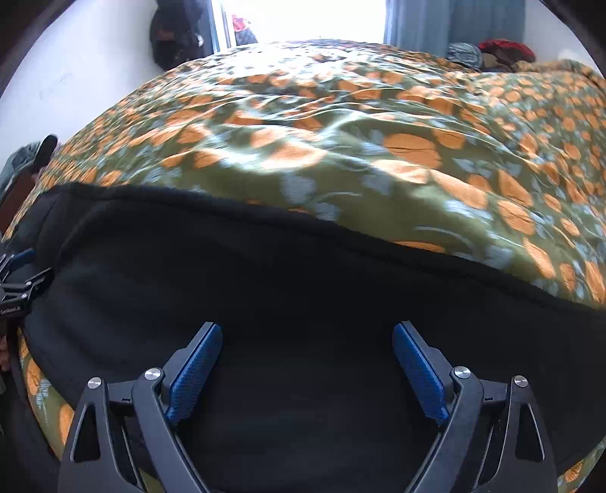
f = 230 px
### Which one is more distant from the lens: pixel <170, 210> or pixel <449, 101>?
Pixel <449, 101>.

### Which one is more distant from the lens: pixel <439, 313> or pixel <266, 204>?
Pixel <266, 204>.

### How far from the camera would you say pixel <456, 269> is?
103 mm.

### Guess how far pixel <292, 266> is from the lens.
113 mm.

